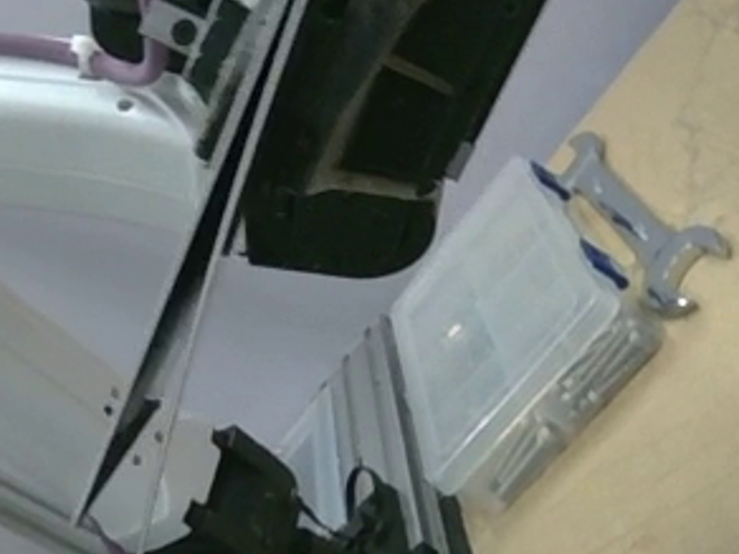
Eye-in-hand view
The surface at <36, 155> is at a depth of 0.372 m.
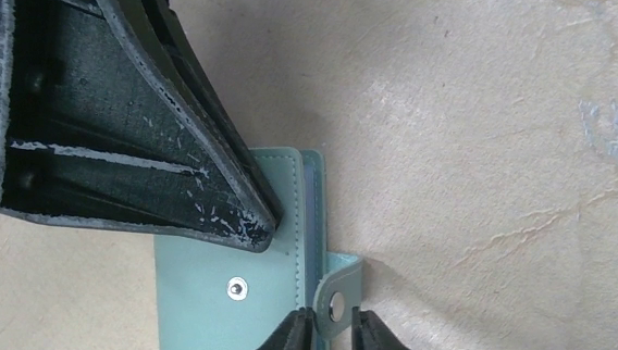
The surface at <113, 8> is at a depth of 0.115 m.
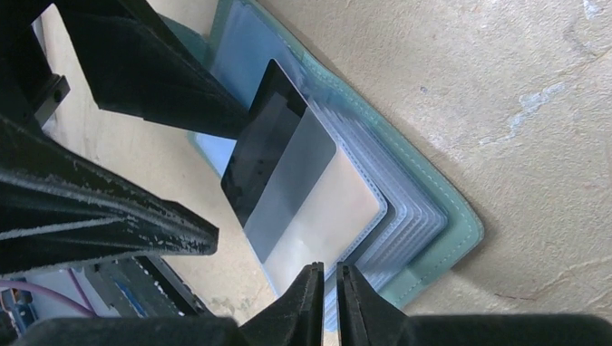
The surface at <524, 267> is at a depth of 0.128 m.
